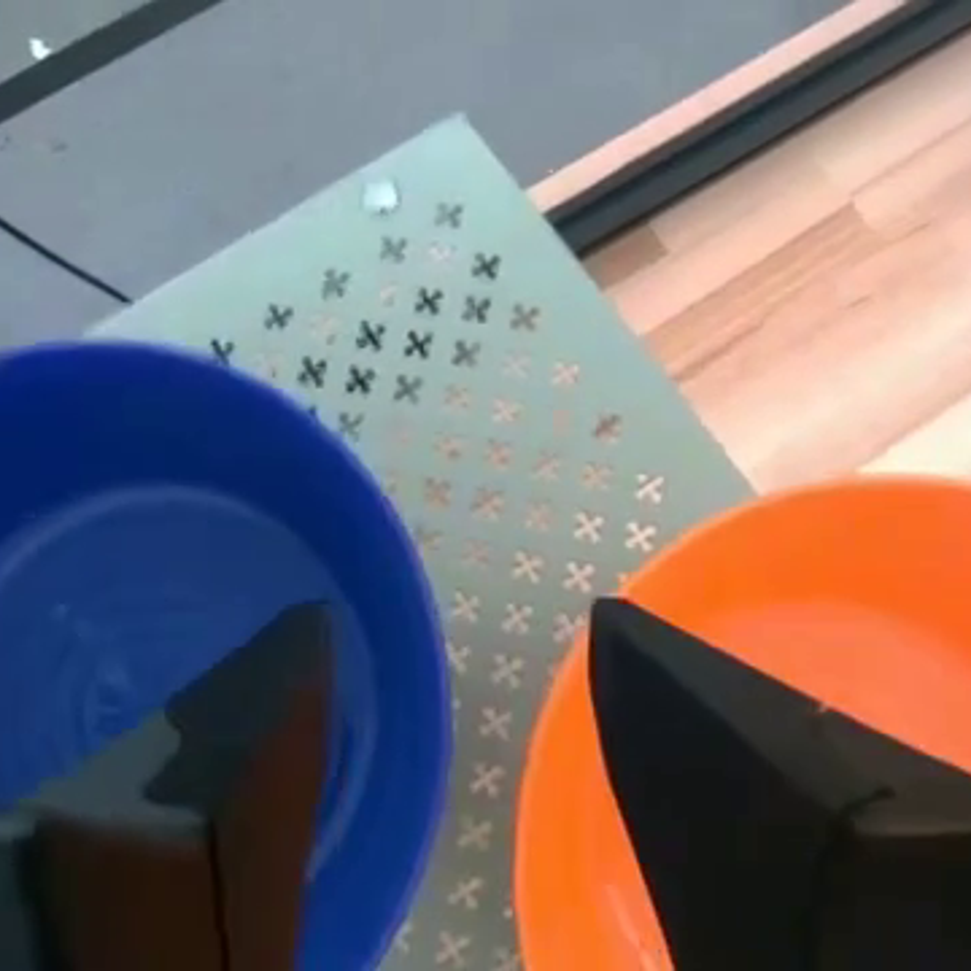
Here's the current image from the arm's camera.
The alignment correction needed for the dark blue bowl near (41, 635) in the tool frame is 85mm to the left and 37mm down.
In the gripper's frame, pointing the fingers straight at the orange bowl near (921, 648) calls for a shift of 94mm to the right and 31mm down.
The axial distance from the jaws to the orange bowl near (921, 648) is 53mm.
